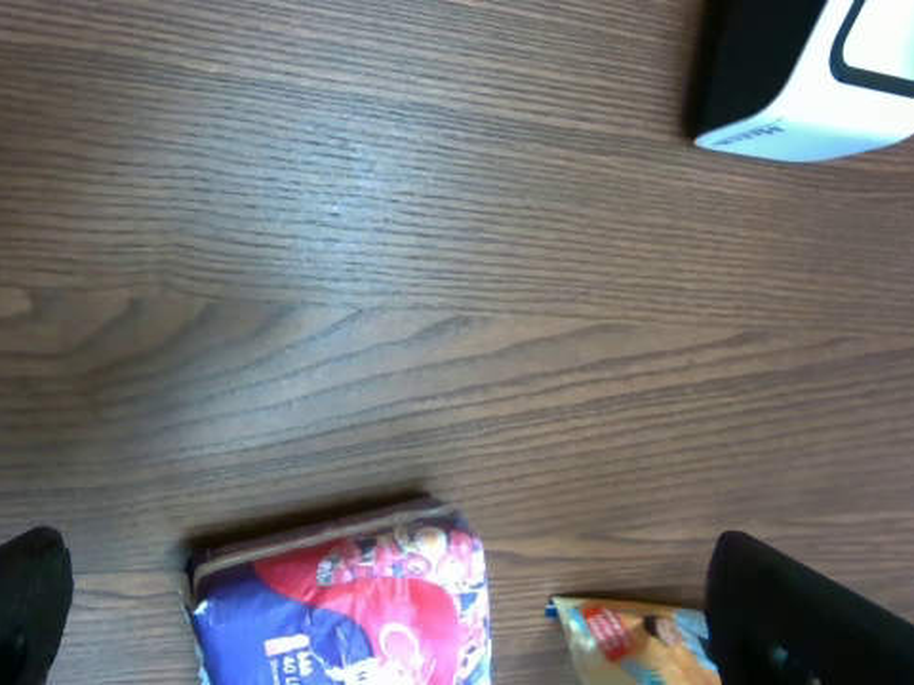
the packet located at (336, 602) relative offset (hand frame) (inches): left: 0.6, down: 4.9, forward: 4.0
